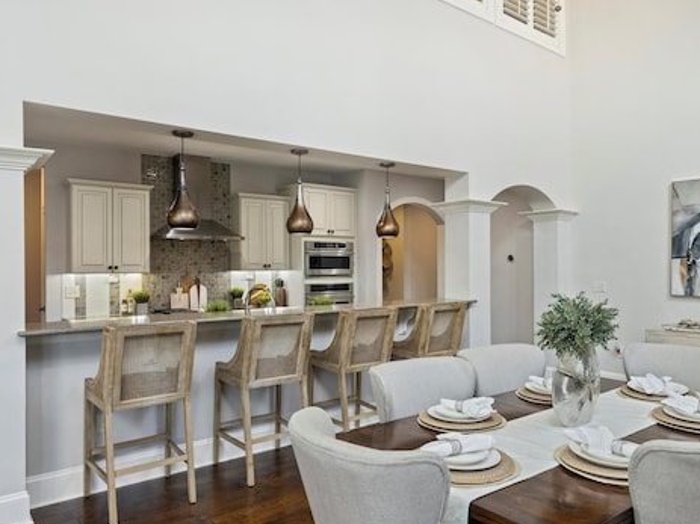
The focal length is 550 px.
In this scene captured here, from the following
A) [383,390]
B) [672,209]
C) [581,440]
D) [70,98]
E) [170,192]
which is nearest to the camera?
[581,440]

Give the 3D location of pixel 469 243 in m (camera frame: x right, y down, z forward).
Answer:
(1.14, -0.17, 5.16)

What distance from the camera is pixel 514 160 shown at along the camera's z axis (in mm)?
5569

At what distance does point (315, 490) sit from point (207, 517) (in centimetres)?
197

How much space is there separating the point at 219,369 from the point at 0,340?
1293 mm

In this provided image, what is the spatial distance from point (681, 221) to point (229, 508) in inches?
192

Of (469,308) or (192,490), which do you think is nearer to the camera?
(192,490)

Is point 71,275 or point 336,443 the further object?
point 71,275

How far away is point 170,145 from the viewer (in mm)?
5964

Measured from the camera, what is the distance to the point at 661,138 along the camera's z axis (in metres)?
5.47

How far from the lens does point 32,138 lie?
211 inches

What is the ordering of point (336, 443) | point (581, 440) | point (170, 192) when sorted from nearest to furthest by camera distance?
point (336, 443) < point (581, 440) < point (170, 192)

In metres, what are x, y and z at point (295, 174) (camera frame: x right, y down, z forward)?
(-0.70, -1.15, 7.29)

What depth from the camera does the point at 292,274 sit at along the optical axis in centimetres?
706

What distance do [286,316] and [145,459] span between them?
1.34m

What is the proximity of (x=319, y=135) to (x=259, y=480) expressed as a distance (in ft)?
8.15

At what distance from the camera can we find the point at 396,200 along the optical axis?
718 centimetres

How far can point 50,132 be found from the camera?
5242 mm

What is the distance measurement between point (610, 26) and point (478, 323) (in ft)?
12.1

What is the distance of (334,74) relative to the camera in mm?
4295

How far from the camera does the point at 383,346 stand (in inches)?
165

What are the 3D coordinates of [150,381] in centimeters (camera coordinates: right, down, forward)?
(-116, 70, 332)

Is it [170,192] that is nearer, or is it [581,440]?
[581,440]
